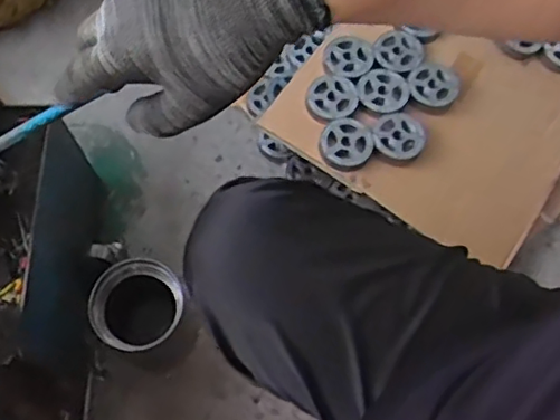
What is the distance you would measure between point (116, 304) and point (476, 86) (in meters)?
0.680

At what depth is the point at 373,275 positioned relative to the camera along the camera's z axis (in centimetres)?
53.3

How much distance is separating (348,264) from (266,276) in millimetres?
66

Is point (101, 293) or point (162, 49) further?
point (101, 293)

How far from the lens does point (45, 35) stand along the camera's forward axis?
1227 millimetres

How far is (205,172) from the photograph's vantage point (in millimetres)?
1127

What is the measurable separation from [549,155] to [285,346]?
74.2 centimetres

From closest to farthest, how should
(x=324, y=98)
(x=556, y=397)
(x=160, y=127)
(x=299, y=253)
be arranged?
1. (x=556, y=397)
2. (x=160, y=127)
3. (x=299, y=253)
4. (x=324, y=98)

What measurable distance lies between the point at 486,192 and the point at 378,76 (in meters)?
0.263

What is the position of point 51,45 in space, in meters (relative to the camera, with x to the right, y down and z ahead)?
(-0.427, -0.309, 1.226)

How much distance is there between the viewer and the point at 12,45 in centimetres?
121.5

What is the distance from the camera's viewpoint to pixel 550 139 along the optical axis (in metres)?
1.105

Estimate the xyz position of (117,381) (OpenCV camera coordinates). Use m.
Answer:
(-0.242, 0.257, 0.989)

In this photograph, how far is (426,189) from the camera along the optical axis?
1.052 meters

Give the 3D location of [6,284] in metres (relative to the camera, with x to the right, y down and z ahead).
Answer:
(-0.323, 0.088, 0.777)

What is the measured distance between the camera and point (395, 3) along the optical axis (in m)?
0.372

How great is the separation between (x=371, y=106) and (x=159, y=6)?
70.8 cm

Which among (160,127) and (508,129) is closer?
(160,127)

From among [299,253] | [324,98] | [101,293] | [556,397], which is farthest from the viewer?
[324,98]

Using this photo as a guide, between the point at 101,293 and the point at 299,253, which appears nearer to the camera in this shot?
the point at 299,253

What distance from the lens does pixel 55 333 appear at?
954 mm

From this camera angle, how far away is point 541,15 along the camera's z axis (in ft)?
1.376

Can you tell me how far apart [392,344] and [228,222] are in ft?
0.540
